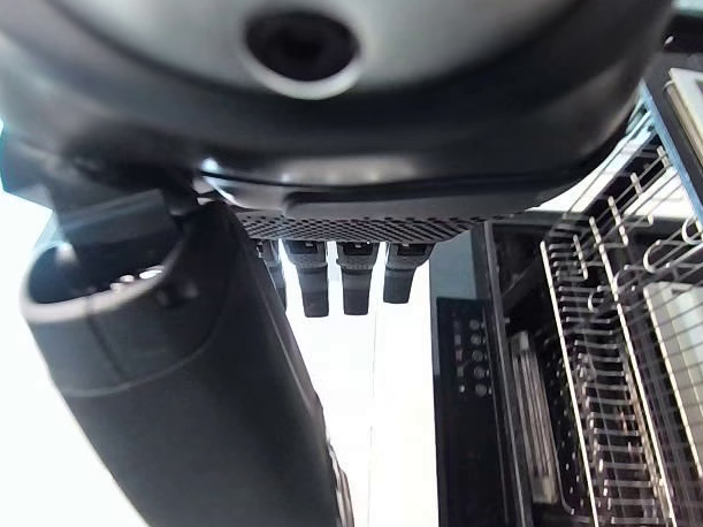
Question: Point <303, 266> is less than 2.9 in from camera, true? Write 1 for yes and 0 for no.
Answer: 0

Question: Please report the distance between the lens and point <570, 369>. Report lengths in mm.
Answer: About 515 mm from the camera.

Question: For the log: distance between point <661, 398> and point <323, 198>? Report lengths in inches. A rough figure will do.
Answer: My estimate is 25 in.

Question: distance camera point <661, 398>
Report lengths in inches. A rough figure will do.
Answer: It's about 19 in away.

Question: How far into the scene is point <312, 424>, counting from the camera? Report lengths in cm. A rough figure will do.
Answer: I'd estimate 8 cm.

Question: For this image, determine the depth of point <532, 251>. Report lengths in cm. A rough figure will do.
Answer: I'd say 59 cm.

